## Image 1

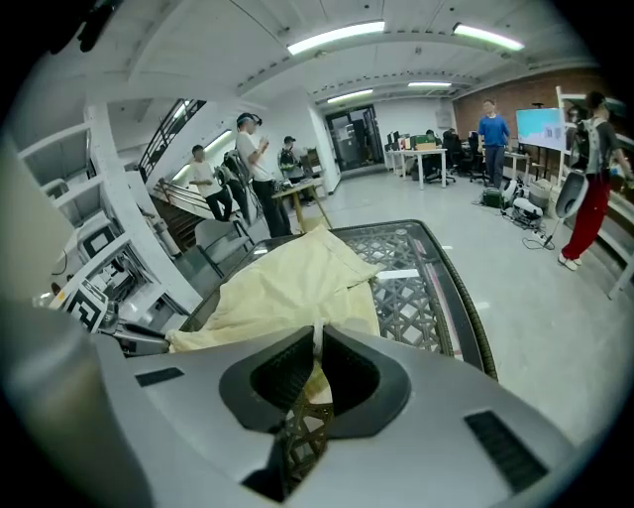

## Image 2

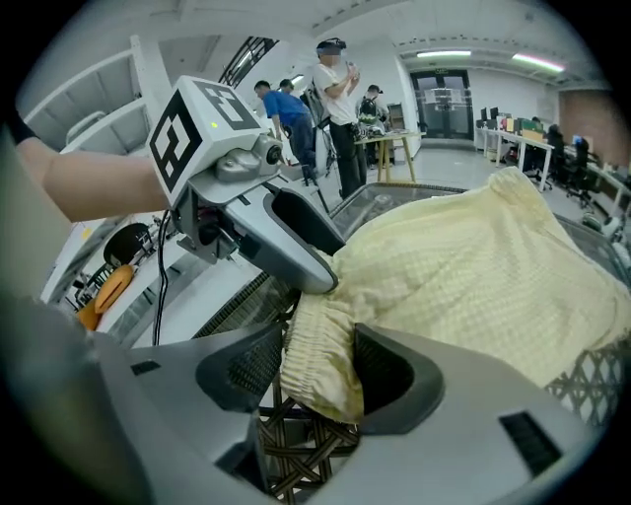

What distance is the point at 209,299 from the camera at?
Around 97.2 centimetres.

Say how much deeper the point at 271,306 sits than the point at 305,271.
Around 4.7 centimetres.

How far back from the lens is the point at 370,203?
Around 27.0 centimetres.

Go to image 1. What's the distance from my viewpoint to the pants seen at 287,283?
Around 31.5 centimetres.

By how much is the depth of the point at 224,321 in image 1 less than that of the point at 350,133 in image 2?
82.9 centimetres.

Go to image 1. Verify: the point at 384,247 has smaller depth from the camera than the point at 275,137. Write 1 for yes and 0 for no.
1

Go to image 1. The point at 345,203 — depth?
Around 286.5 centimetres.

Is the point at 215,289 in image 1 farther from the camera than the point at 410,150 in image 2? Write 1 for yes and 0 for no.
0

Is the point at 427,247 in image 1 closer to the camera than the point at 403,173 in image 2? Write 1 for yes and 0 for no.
1

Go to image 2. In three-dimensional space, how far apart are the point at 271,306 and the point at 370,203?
Around 24.4 centimetres.

